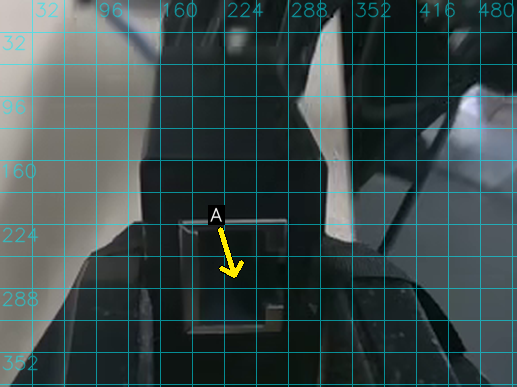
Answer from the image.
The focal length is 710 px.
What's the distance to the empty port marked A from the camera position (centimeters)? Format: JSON {"value_cm": 7.9}
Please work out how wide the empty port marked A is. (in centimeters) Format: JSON {"value_cm": 1.1}
